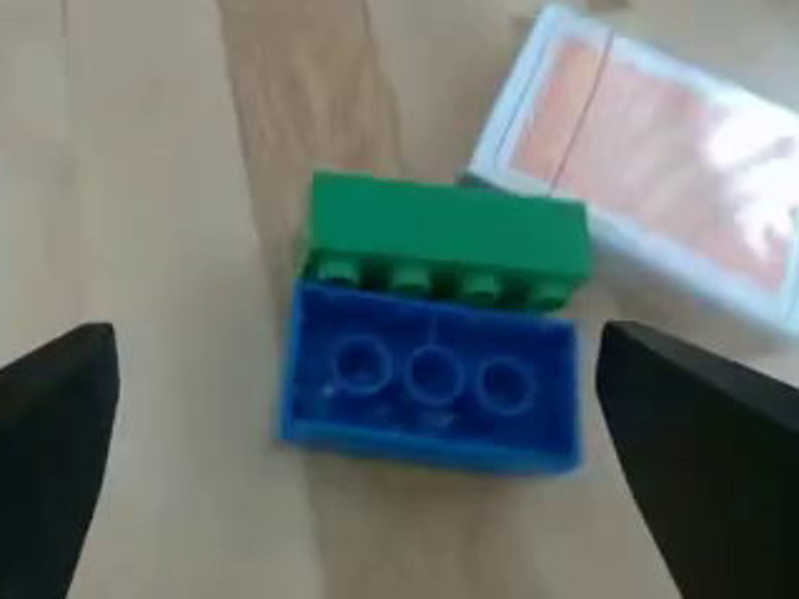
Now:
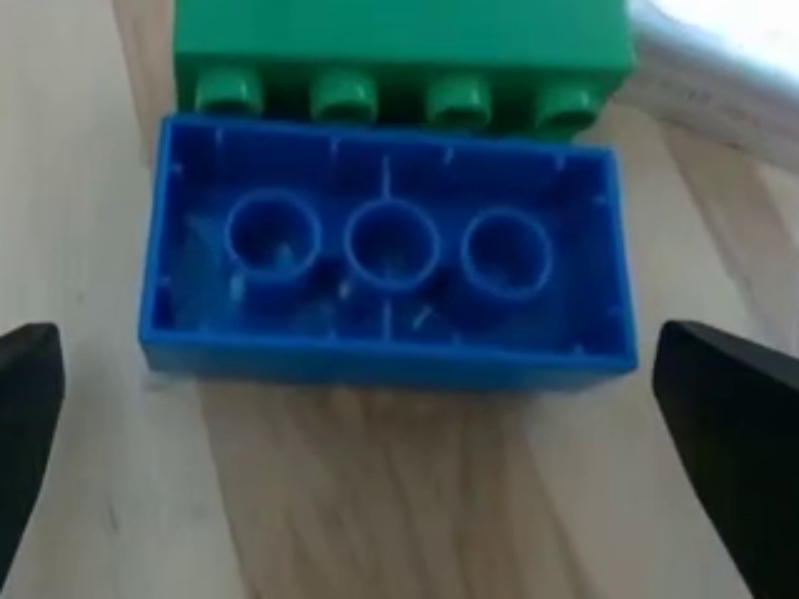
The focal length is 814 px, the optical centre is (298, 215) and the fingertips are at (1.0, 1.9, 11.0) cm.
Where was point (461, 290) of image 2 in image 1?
[475, 406]
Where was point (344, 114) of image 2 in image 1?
[409, 289]
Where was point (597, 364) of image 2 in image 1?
[559, 461]
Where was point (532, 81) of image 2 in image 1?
[527, 278]
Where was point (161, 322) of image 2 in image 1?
[296, 414]
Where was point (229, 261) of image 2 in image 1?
[334, 378]
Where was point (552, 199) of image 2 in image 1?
[534, 354]
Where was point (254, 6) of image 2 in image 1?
[359, 220]
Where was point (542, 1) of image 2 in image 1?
[536, 228]
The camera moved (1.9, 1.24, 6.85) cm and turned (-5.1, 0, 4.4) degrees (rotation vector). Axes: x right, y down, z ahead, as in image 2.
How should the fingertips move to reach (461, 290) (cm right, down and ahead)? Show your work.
Match in image 1: (475, 406)
Lens distortion: small
Corrected for the turn = (475, 406) rotated by (5.1, 0, -4.4) degrees = (483, 317)
Parallax in y = 317 - 290 = 27 px
Pixels from centre = 317 - 215 = 102 px
Depth = (focal length × move down - pixels from centre × move ahead) / parallax = (814 × 1.24 - 102 × 6.85) / 27 = (1009.36 - 698.7) / 27 = 310.66 / 27 = 11.5 cm
Right of the camera = (x - centre x) × depth / focal length = (461 - 298) × 11.5 / 814 = 2.3 cm
Down from the camera = (y - centre y) × depth / focal length = (290 - 215) × 11.5 / 814 = 1.1 cm
From the fingertips = (right, down, depth) - fingertips = (2.3, 1.1, 11.5) - (1.0, 1.9, 11.0) = (1.3, -0.8, 0.5) cm
Between the fingers? maybe
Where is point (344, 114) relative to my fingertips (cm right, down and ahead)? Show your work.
Match in image 1: (409, 289)
Lens distortion: small
Corrected for the turn = (409, 289) rotated by (5.1, 0, -4.4) degrees = (411, 208)
Parallax in y = 208 - 114 = 94 px
Pixels from centre = 208 - 215 = -7 px
Depth = (focal length × move down - pixels from centre × move ahead) / parallax = (814 × 1.24 - (-7) × 6.85) / 94 = (1009.36 - (-47.95)) / 94 = 1057.31 / 94 = 11.2 cm
Right of the camera = (x - centre x) × depth / focal length = (344 - 298) × 11.2 / 814 = 0.6 cm
Down from the camera = (y - centre y) × depth / focal length = (114 - 215) × 11.2 / 814 = -1.4 cm
From the fingertips = (right, down, depth) - fingertips = (0.6, -1.4, 11.2) - (1.0, 1.9, 11.0) = (-0.4, -3.3, 0.2) cm
Between the fingers? no
